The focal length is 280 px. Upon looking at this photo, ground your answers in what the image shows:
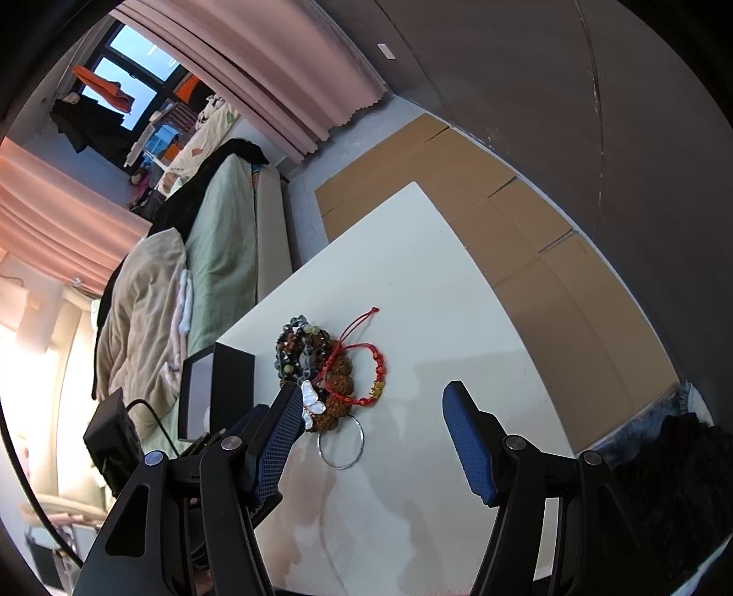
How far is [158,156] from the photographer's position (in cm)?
134.4

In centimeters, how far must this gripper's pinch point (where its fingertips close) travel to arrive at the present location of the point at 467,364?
8.8

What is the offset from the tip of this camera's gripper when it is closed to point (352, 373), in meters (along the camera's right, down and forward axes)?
(-0.017, 0.014, 0.113)

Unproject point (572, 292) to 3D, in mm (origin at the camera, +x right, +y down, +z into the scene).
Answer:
(464, -52, 527)

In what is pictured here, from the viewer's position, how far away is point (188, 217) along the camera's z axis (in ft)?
2.87

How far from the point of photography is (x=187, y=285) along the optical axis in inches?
23.53

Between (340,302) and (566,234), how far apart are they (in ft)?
2.06

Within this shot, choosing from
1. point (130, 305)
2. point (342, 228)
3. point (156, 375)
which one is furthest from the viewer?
point (342, 228)

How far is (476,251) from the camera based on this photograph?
70.8 cm

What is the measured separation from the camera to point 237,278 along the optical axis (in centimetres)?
67.0

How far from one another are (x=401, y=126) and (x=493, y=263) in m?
0.91

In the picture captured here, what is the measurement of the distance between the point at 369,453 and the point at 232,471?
6.38 inches

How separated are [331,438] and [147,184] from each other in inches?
104.59

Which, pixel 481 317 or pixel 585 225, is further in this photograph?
pixel 585 225

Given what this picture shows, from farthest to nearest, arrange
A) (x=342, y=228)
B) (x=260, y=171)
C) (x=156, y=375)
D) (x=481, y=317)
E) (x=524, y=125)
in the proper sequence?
(x=260, y=171) → (x=342, y=228) → (x=524, y=125) → (x=156, y=375) → (x=481, y=317)

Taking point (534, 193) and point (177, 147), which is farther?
point (177, 147)

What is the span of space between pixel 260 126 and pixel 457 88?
41.30 inches

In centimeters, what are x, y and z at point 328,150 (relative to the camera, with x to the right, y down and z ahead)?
(-24.3, -95.5, 142.2)

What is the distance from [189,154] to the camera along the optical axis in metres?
1.24

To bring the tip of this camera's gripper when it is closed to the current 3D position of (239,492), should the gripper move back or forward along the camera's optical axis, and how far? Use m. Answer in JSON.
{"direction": "back", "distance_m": 0.070}

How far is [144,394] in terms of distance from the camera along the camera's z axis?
1.392 feet

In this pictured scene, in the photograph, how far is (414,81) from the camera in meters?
0.87

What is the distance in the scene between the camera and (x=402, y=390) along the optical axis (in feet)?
0.69

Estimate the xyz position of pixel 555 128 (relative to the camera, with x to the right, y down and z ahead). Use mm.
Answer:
(373, -376, 380)

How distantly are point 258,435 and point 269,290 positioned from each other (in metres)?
0.74

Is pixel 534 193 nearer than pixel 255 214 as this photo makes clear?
Yes

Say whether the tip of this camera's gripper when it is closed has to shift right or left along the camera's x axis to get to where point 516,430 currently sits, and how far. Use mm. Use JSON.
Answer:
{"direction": "right", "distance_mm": 92}
